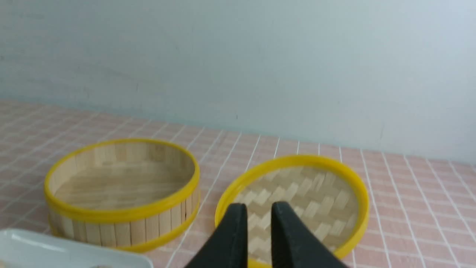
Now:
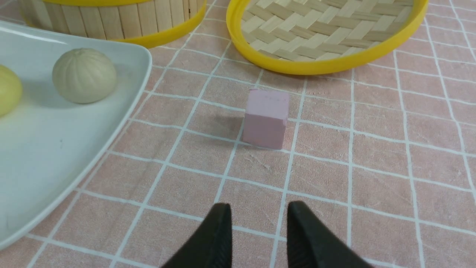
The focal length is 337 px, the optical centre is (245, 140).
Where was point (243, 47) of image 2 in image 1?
hidden
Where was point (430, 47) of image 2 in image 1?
[381, 239]
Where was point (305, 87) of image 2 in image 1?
out of view
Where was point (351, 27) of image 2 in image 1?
[313, 230]
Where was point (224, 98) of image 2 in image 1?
out of view
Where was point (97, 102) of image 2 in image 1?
out of view
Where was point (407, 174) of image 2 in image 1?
out of view
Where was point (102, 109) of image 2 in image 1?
out of view
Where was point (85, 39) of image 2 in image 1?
[100, 248]
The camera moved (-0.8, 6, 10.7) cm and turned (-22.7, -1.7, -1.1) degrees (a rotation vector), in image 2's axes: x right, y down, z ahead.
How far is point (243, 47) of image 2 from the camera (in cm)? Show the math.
Same point in image 1: hidden, so can't triangulate
Estimated depth ≈ 37.2 cm
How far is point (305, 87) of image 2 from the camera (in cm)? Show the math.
Same point in image 1: out of view, so can't triangulate
Estimated depth ≈ 34.5 cm
